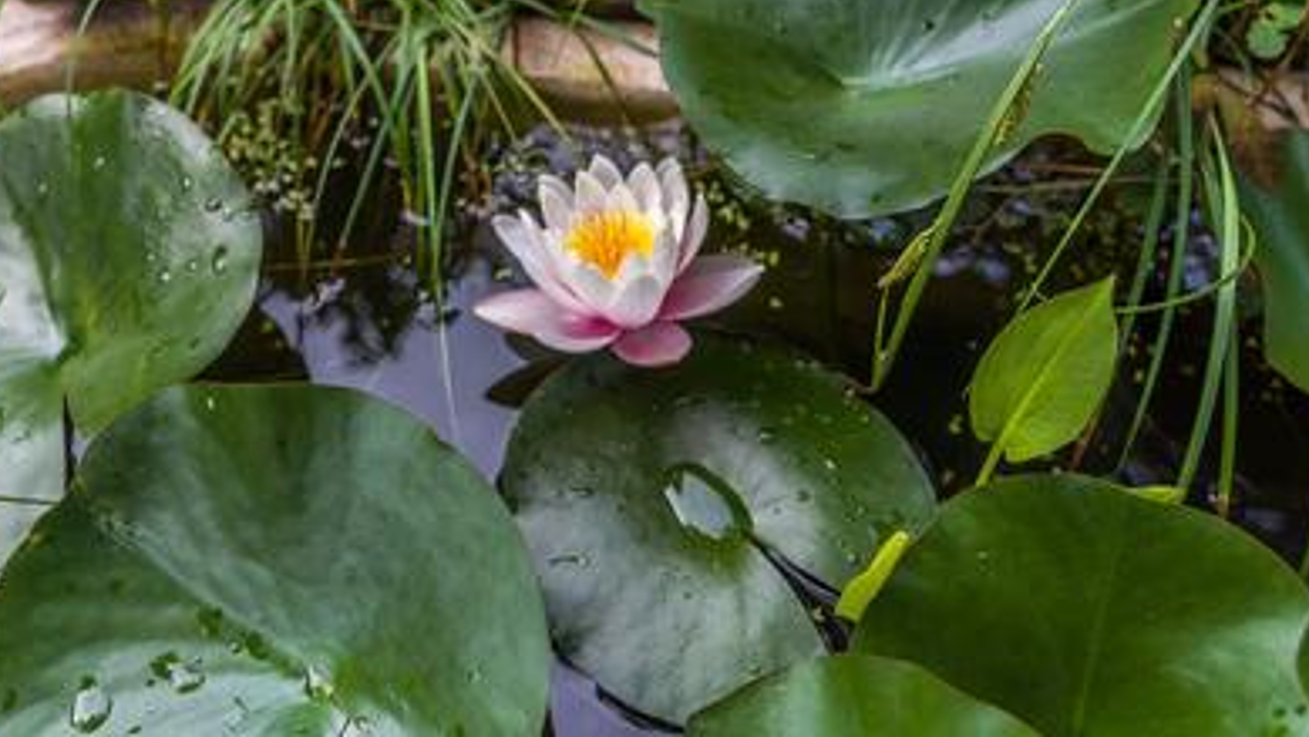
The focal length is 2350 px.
Prompt: From the aquatic plant located at (617, 264), how far is the pink lily petal located at (546, 321)?
[a] 20.6 cm [b] 6.5 cm [c] 11.5 cm [d] 3.6 cm
Response: [d] 3.6 cm

Prompt: What distance separates the point at (31, 48) from the camera?
[a] 255.4 cm [b] 117.1 cm
Response: [b] 117.1 cm

Prompt: Compute the depth of the lily pad located at (903, 21) in camera coordinates.
[a] 766.3 cm [b] 194.9 cm [c] 386.4 cm [d] 98.3 cm
Response: [d] 98.3 cm

Prompt: Quick check: how far is the lily pad located at (903, 21) from the point at (126, 560)?
[a] 19.5 cm [b] 39.0 cm [c] 4.8 cm [d] 9.7 cm
Response: [b] 39.0 cm

Prompt: Between the point at (997, 243) and the point at (126, 560), which is further from where the shot was taken?
[a] the point at (997, 243) [b] the point at (126, 560)
Response: [a] the point at (997, 243)

